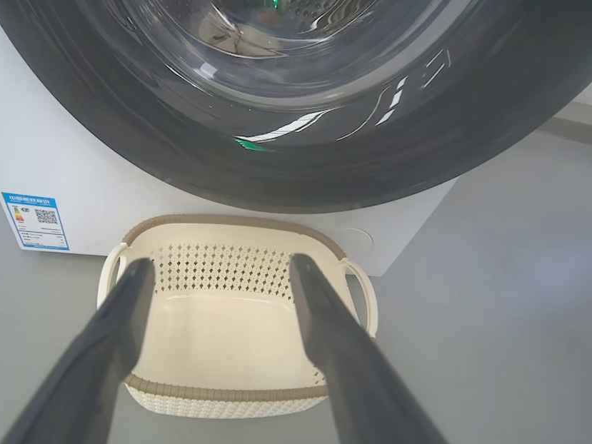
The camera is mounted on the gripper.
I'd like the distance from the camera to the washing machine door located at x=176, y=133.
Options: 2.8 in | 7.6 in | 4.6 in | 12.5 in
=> 12.5 in
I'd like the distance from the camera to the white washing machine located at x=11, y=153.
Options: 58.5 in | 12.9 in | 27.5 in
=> 12.9 in
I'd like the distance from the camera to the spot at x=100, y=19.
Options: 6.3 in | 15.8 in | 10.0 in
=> 10.0 in
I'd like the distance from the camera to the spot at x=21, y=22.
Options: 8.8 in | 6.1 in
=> 8.8 in
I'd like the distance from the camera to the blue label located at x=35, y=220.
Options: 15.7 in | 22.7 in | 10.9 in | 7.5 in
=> 15.7 in
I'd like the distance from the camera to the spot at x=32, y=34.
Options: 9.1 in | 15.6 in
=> 9.1 in
